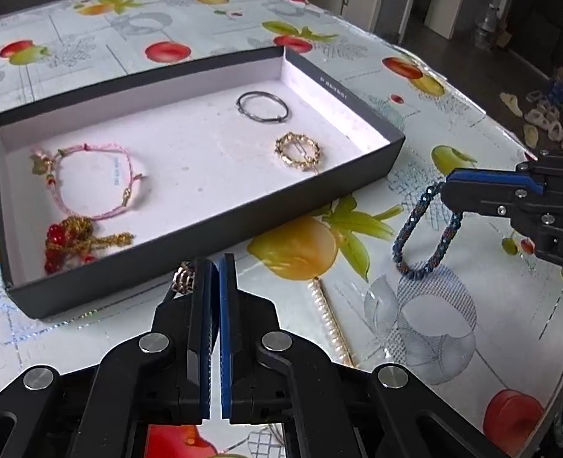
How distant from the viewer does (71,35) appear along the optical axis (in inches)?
15.22

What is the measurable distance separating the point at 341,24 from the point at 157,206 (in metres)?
0.461

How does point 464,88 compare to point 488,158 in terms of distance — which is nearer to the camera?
point 488,158

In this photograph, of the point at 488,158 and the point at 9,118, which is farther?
the point at 488,158

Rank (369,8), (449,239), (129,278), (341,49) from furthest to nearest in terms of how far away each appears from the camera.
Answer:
(369,8)
(341,49)
(449,239)
(129,278)

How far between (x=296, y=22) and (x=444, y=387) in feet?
1.672

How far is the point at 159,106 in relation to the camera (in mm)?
311

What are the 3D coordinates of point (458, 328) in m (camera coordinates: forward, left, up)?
(0.230, -0.123, -0.070)

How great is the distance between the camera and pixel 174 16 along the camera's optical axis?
17.95 inches

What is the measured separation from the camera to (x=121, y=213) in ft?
0.769

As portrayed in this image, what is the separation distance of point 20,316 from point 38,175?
11.7 centimetres

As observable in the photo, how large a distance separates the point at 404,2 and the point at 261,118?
254.2 cm

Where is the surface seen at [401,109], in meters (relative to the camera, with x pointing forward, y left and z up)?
(0.387, -0.138, 0.128)

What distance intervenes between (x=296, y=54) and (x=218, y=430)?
1.072 feet

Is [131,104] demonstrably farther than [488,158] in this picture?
No

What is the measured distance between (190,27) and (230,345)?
47.2cm

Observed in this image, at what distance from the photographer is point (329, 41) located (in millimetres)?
472

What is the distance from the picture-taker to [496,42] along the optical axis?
9.640 feet

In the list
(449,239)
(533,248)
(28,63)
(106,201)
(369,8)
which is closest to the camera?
(449,239)

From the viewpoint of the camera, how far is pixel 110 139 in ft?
0.903

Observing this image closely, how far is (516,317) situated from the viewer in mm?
242

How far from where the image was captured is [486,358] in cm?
21.7

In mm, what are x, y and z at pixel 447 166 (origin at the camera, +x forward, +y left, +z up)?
(337, -164, 55)
